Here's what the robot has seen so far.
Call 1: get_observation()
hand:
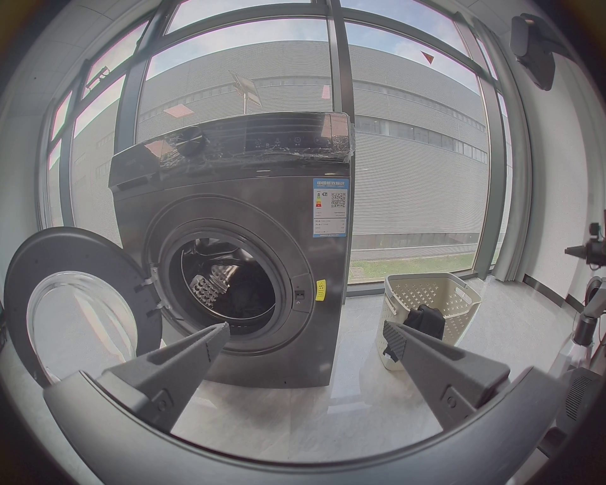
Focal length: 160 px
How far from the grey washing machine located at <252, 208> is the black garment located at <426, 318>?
57 centimetres
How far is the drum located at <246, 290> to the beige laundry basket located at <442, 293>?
88 centimetres
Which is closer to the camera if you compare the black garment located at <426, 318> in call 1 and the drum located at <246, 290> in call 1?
the black garment
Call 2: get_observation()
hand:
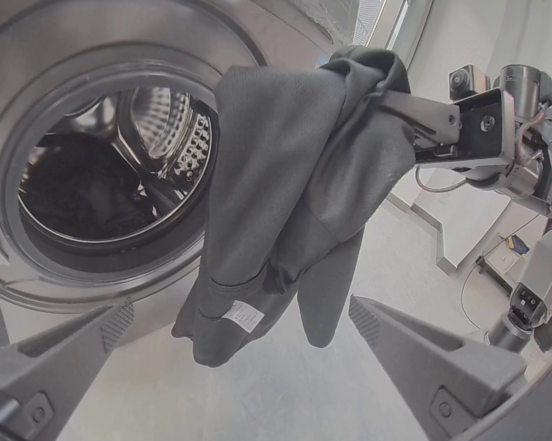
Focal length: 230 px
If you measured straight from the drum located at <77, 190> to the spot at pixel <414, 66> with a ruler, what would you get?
257 centimetres
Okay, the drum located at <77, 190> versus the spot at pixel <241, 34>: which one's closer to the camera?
the spot at pixel <241, 34>
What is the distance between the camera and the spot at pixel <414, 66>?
171 centimetres
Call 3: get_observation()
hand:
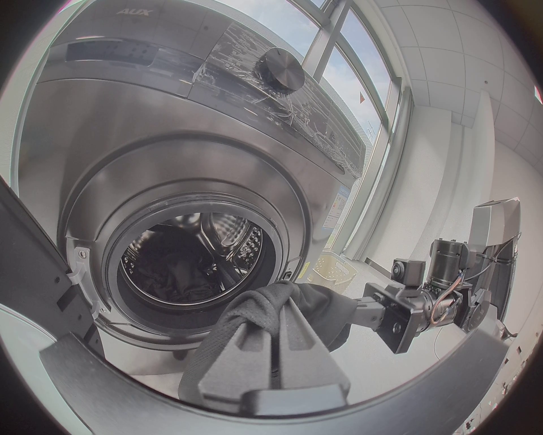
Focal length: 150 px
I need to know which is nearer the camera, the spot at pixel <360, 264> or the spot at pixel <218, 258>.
the spot at pixel <218, 258>
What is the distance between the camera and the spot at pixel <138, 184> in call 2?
51 centimetres
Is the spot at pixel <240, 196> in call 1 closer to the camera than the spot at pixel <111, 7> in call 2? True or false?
false
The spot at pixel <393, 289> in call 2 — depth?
119 centimetres
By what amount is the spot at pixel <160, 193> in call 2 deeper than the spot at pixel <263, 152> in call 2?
40 centimetres
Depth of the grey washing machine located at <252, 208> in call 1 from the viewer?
30 centimetres
